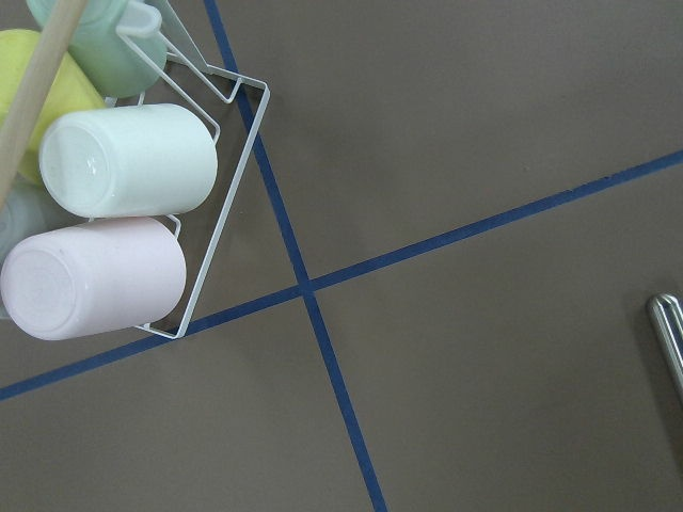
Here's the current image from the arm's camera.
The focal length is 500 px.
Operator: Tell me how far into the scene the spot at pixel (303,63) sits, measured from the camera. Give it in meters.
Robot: 0.431 m.
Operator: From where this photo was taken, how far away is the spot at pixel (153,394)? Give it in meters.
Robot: 0.408 m.
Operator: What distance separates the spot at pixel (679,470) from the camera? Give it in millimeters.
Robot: 383 mm.
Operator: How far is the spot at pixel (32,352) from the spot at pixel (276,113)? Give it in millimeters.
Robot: 289 mm.
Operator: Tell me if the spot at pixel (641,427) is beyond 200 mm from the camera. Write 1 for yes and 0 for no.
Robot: 1
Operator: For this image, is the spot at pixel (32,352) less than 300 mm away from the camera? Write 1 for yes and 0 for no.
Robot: 0
